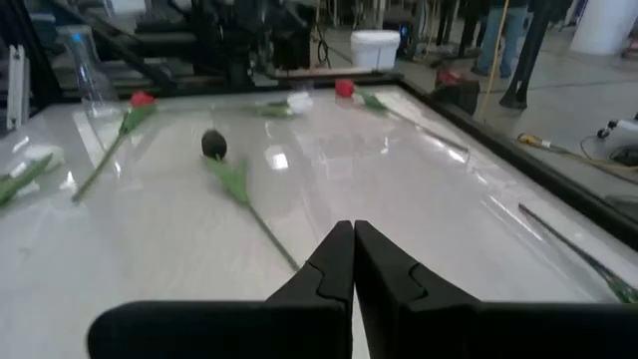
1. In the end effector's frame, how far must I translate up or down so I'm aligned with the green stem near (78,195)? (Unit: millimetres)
87 mm down
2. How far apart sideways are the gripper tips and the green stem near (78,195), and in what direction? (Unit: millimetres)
290 mm to the left
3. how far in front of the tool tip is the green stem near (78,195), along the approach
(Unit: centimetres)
~23.6 cm
